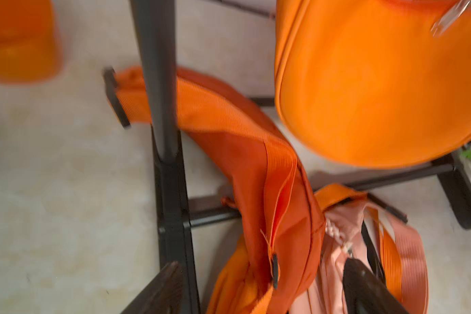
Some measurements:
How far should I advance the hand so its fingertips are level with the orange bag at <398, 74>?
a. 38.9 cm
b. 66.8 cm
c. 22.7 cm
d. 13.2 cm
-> d. 13.2 cm
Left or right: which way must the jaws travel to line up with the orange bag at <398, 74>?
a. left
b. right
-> b. right
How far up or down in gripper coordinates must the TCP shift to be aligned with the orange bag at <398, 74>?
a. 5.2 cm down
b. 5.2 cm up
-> b. 5.2 cm up
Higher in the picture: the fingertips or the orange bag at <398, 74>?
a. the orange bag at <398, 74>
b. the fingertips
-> a. the orange bag at <398, 74>
